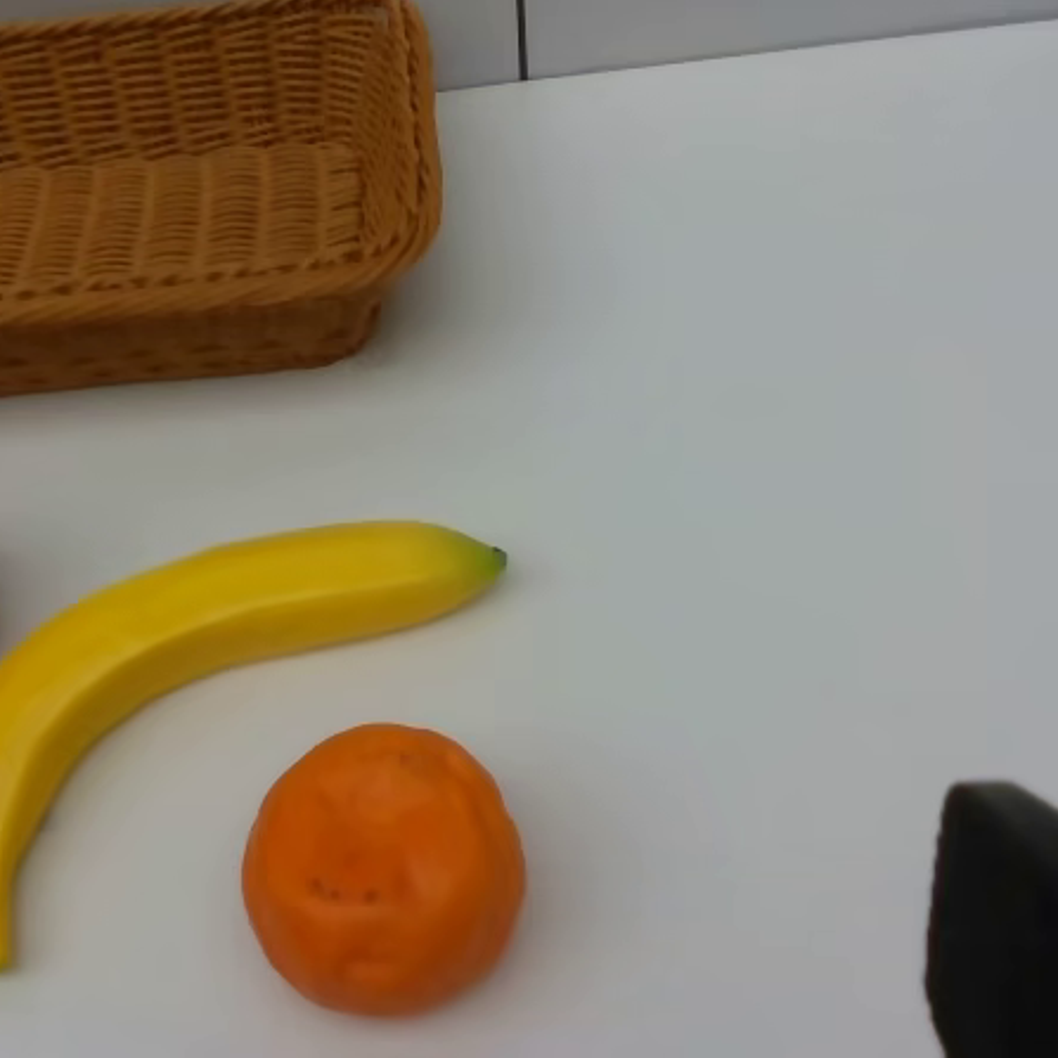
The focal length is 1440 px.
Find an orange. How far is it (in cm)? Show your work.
Pixel: (382, 872)
Opposite edges: (319, 746), (446, 1000)
Span in pixels = sqrt((446 - 319)**2 + (1000 - 746)**2) = 284 px
Physical span ~ 7.2 cm
Distance from the camera = focal length * physical span / span in pixels = 1440 * 7.2 / 284 = 36.5 cm
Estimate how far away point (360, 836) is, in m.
0.364
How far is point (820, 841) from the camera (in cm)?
41.1
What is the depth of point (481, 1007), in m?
0.387
